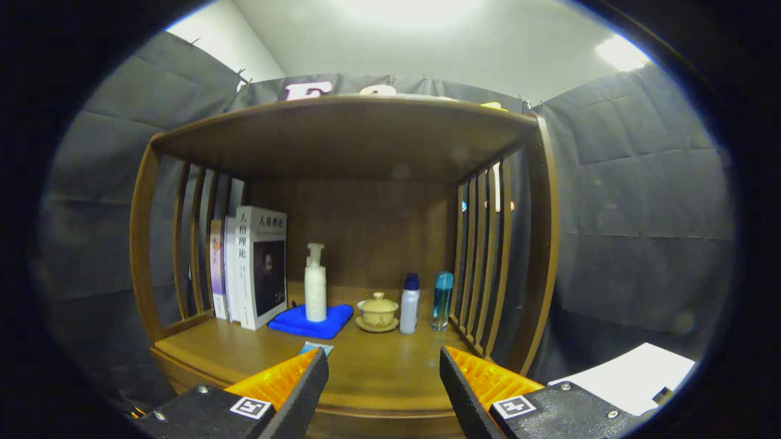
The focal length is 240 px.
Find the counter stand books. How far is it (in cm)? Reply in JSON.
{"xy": [260, 266], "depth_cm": 42.0}
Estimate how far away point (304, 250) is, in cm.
54.9
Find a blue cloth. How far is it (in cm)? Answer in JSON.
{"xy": [309, 328], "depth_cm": 40.7}
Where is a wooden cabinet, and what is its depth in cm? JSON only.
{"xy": [347, 153], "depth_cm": 36.2}
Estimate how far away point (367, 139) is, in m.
0.299
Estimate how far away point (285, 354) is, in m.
0.323
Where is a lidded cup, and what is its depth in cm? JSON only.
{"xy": [377, 312], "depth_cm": 42.8}
